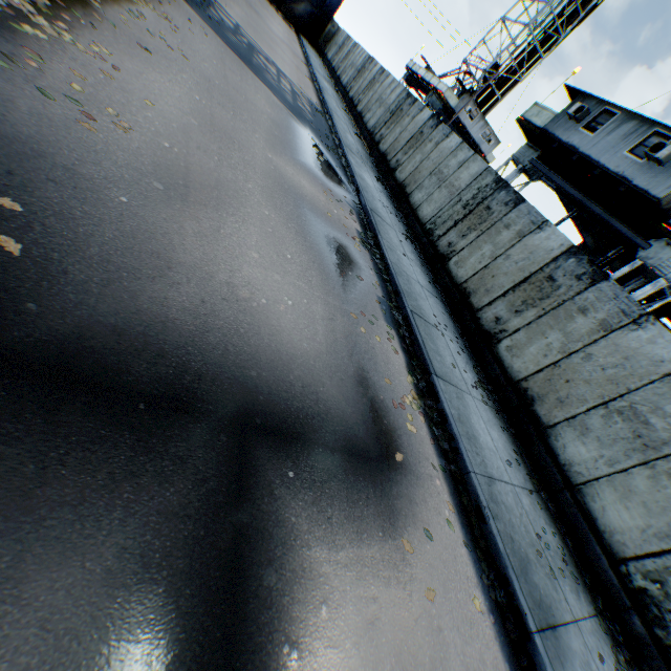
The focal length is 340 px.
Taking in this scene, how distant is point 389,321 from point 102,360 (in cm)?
528

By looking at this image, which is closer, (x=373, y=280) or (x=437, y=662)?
(x=437, y=662)

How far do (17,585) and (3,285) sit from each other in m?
1.86

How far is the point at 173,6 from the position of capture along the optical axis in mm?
9211

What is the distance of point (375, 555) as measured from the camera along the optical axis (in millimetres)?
3203

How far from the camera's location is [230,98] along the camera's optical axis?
8.07m

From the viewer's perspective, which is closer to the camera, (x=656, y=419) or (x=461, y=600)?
(x=461, y=600)

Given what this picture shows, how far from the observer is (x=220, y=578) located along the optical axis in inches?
86.9

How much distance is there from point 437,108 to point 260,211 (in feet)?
123

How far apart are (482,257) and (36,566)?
11096 millimetres

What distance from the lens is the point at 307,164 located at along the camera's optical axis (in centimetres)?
948

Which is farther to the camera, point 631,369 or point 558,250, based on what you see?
point 558,250

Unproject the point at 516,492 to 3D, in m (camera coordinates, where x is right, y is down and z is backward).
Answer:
(3.16, 2.74, -5.87)

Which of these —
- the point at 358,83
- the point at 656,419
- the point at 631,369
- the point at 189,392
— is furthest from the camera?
the point at 358,83

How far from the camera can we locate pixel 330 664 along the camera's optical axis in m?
2.37

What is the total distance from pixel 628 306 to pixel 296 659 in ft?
27.7

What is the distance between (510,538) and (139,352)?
5.32 metres

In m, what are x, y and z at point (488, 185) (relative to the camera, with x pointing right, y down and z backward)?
(5.14, -5.07, -11.31)

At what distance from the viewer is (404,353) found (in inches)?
255

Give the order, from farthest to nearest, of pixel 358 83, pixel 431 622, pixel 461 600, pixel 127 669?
pixel 358 83 → pixel 461 600 → pixel 431 622 → pixel 127 669

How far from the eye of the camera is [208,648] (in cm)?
196

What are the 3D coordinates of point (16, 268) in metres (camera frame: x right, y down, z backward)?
(-2.31, -0.48, -2.43)

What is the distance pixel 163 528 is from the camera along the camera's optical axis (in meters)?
2.14
